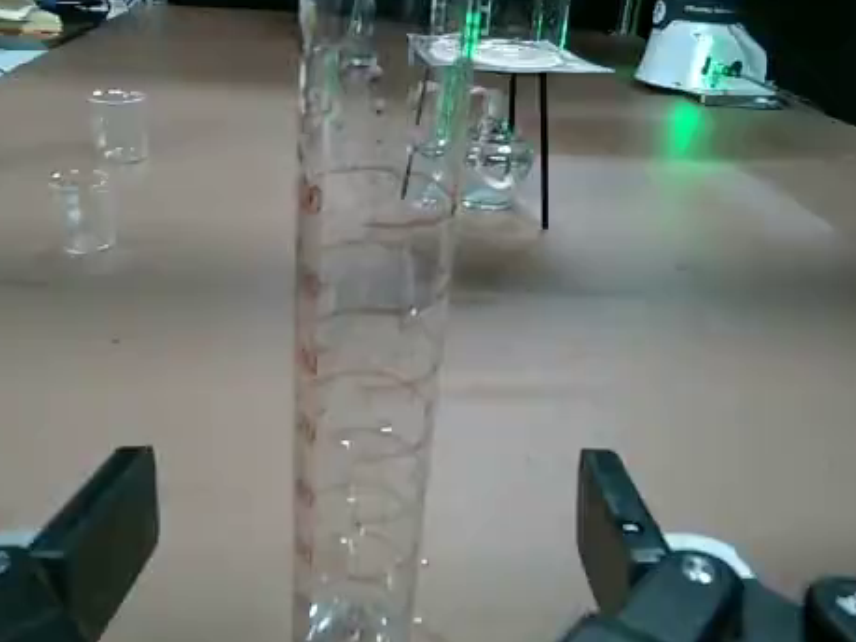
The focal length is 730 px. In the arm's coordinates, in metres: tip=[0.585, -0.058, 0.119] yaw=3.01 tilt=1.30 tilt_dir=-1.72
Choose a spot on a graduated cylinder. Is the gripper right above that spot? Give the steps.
Graduated cylinder: at (375, 234)
Going straight down, the gripper lands at: (371, 459)
Offset right in the picture ~ -0.002 m
Offset up in the picture ~ 0.005 m
Picture right, in the arm's axes = (cos(yaw), sin(yaw)) = (cos(3.01), sin(3.01)) = (-0.991, 0.131)
Picture up, in the arm's axes = (-sin(yaw), cos(yaw)) = (-0.131, -0.991)
Move = offset right * picture right + offset up * picture up = -0.002 * (-0.991, 0.131) + 0.005 * (-0.131, -0.991) = (0.001, -0.005) m
New position = tip + move = (0.585, -0.058) + (0.001, -0.005) = (0.586, -0.063) m
Length of the move = sqrt(0.001**2 + (-0.005)**2) = 0.005 m
Lined up (within 0.02 m)? 0.005 < 0.02, so yes
